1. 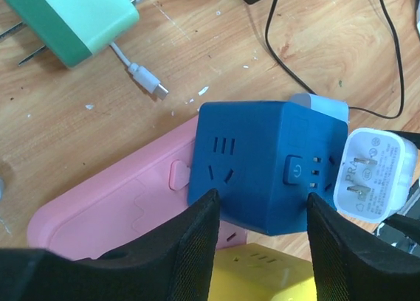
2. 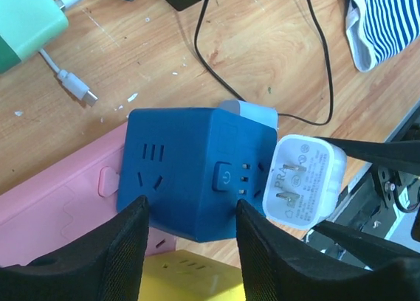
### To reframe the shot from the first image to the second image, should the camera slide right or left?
Right

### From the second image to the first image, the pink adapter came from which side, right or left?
Left

